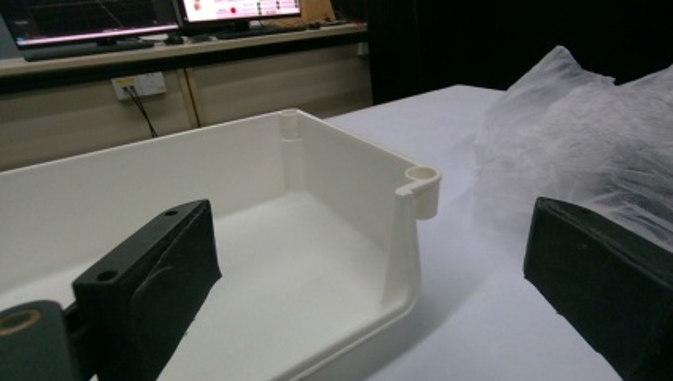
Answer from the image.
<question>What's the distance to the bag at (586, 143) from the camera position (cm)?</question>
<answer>Estimated at 23.1 centimeters.</answer>
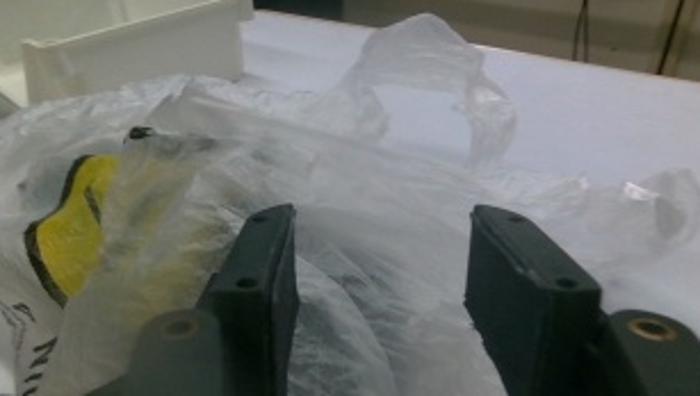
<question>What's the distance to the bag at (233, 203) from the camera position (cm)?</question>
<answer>Estimated at 14.6 centimeters.</answer>
